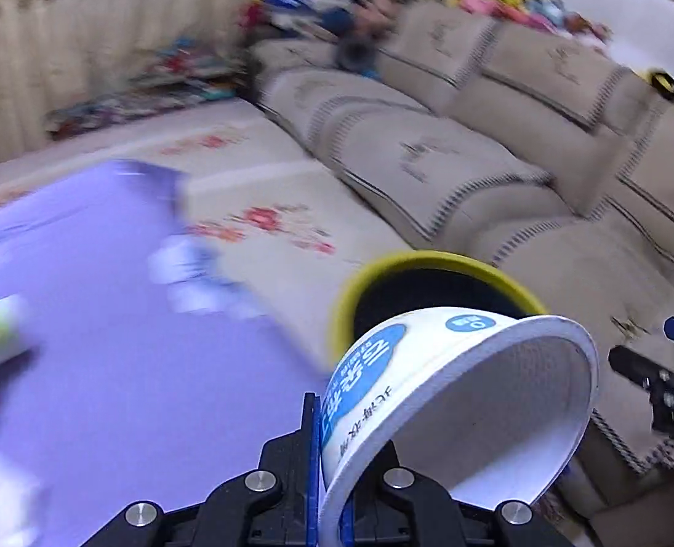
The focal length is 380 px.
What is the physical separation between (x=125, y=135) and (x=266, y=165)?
918mm

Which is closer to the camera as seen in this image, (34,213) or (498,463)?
(498,463)

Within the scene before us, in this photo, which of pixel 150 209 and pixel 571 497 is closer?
pixel 150 209

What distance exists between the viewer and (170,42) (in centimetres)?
209.8

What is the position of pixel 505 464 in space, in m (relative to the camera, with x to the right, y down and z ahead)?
(0.067, 0.073, 0.124)

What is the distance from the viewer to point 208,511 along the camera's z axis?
0.192ft

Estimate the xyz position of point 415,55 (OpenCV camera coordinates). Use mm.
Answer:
(403, -1124, 1679)

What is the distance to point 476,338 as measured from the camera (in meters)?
0.077

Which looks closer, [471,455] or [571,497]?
[471,455]

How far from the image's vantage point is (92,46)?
1809mm

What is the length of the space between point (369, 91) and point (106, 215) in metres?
1.509

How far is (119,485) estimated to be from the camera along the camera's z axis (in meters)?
0.154

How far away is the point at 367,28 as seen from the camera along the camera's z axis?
189.2 centimetres

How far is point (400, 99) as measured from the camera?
5.269ft

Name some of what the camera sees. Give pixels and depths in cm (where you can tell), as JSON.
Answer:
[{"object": "purple tablecloth", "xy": [128, 390], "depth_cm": 19.6}, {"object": "yellow-rimmed trash bin", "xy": [433, 265], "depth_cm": 40.6}, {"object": "white paper bowl", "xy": [454, 402]}]

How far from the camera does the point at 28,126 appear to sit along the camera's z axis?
1763 mm

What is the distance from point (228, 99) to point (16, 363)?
7.663ft

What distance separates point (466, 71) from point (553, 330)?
1.768 meters
